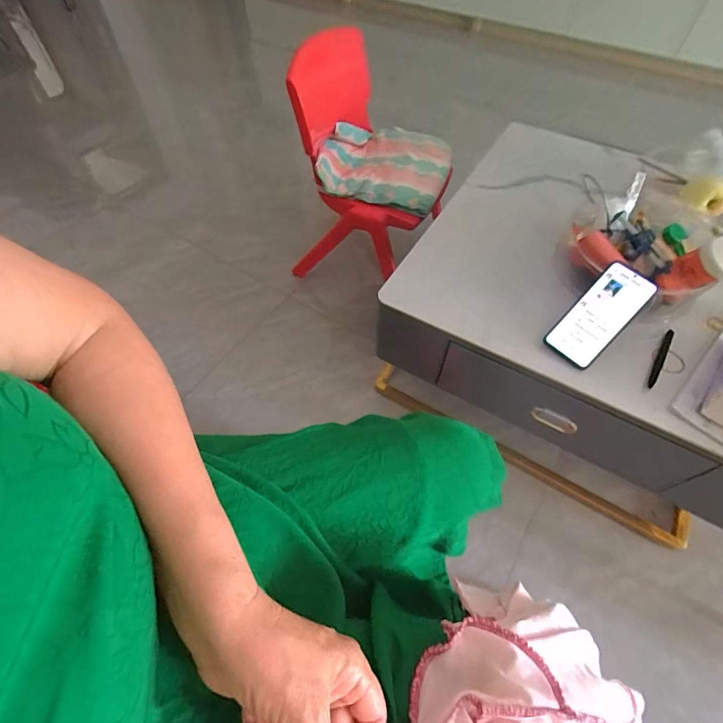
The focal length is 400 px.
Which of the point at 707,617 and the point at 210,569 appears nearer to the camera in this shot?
the point at 210,569

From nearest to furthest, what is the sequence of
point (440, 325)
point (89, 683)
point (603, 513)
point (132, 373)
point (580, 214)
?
point (89, 683) → point (132, 373) → point (440, 325) → point (580, 214) → point (603, 513)

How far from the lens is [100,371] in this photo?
0.26 m

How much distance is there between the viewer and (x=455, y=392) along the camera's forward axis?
30.34 inches

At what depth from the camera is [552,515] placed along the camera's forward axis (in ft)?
2.71

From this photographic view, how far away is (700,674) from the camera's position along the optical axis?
0.70 metres

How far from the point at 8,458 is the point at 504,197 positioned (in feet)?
2.99

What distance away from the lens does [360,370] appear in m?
1.02

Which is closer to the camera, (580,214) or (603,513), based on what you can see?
(580,214)

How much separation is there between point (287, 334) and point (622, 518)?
88.6 cm

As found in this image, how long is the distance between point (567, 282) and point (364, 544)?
54.9 cm

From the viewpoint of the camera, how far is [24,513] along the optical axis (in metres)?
0.17

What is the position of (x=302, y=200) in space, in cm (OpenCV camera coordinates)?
(-20.6, -56.1, 139.1)

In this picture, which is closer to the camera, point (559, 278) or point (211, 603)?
point (211, 603)

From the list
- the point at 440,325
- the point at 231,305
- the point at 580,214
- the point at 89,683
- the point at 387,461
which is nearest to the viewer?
the point at 89,683

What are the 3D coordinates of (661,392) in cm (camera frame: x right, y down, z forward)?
(43.6, 4.4, 58.1)

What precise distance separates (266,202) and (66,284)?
124.2 centimetres

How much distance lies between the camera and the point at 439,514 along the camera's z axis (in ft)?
1.34

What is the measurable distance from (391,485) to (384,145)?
91.4 centimetres

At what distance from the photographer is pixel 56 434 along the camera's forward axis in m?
0.19

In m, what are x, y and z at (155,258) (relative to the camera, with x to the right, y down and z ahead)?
(-0.659, -0.328, 1.276)

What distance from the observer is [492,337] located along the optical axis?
2.137 feet

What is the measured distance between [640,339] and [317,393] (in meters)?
0.68
